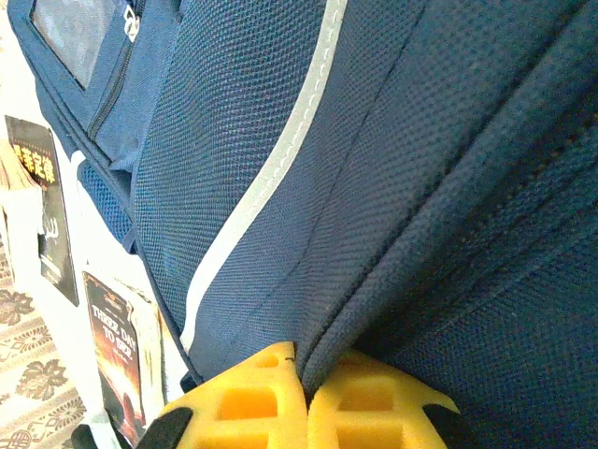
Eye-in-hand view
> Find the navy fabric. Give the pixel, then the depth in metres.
(402, 282), 0.058m
